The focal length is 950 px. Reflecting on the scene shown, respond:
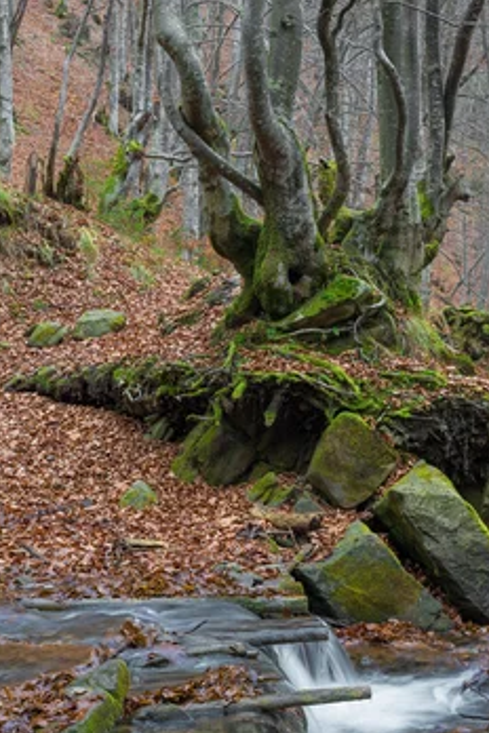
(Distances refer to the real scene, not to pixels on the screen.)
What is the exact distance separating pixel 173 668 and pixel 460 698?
2043mm

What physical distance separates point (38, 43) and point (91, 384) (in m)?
25.7

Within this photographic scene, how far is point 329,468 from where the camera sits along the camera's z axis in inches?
334

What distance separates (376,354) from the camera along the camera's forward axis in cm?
970

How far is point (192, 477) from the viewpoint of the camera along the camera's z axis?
30.5 ft

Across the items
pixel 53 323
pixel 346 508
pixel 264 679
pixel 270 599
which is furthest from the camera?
pixel 53 323

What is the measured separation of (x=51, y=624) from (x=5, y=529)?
6.53 ft

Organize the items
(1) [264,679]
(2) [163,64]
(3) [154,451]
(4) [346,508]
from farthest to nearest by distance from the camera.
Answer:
(2) [163,64] > (3) [154,451] > (4) [346,508] > (1) [264,679]

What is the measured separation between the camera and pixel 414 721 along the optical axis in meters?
6.05

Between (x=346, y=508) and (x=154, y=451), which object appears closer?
(x=346, y=508)

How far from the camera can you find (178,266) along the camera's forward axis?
60.1 feet

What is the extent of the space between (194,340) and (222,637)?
5168mm

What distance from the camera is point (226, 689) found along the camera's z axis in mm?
5456

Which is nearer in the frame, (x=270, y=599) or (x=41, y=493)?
(x=270, y=599)

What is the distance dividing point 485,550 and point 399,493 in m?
0.85

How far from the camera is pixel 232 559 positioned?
24.8 ft

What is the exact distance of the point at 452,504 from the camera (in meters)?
7.91

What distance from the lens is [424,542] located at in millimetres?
7698

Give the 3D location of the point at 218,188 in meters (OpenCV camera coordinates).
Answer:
(-0.27, -1.87, 10.15)

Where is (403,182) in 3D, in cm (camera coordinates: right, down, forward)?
(177, -203, 1054)

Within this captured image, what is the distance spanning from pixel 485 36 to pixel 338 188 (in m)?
9.97

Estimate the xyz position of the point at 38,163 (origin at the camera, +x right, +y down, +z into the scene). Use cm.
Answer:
(-402, -397, 1911)

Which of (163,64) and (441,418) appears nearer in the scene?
(441,418)
